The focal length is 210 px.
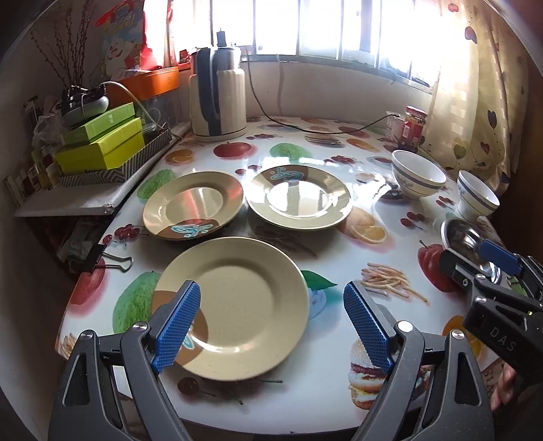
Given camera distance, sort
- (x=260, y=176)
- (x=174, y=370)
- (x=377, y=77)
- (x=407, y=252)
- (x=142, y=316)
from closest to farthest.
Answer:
(x=174, y=370) < (x=142, y=316) < (x=407, y=252) < (x=260, y=176) < (x=377, y=77)

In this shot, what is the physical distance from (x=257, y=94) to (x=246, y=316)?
67.1cm

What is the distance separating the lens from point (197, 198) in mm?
290

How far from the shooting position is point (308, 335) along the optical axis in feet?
0.543

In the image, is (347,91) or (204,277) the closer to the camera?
(204,277)

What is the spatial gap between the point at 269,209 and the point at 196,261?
11.3 cm

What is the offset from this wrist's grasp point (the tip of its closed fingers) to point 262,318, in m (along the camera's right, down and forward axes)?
(-0.006, 0.047, 0.046)

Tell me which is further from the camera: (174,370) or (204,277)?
(204,277)

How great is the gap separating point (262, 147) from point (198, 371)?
0.420 metres

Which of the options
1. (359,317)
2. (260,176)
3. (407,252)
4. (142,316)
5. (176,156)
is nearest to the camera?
(359,317)

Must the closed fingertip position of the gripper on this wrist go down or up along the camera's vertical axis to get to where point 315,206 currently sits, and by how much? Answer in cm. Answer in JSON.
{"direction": "up", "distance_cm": 6.3}

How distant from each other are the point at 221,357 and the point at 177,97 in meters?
0.772

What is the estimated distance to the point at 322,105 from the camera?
610 millimetres

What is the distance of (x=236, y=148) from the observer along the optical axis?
429mm

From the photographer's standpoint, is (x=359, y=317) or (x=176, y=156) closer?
(x=359, y=317)

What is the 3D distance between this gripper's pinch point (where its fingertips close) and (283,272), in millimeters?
73

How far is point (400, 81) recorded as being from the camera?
499mm

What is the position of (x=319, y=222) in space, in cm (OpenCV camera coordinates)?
(5.9, -0.6, 24.8)

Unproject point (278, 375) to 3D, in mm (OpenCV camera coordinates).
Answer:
(7, 121, 140)

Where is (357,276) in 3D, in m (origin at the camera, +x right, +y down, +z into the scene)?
(0.095, 0.054, 0.208)

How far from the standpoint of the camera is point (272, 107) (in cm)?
62.5

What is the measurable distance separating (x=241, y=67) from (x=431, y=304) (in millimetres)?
757

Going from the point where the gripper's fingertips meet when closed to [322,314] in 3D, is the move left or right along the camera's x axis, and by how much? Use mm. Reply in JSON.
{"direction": "right", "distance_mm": 49}

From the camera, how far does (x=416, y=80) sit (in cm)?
49.3

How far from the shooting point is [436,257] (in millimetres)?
219

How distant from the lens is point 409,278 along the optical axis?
202mm

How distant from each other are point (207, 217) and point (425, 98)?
34.26 inches
